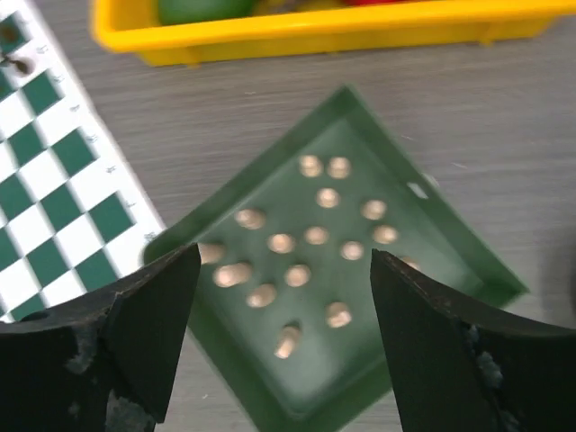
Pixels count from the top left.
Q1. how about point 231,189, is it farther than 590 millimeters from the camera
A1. No

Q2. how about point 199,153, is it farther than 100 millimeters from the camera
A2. Yes

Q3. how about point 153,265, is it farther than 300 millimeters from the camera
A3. No

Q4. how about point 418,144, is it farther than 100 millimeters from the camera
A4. Yes

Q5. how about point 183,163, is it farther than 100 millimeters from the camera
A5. Yes

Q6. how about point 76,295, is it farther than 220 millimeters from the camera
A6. Yes

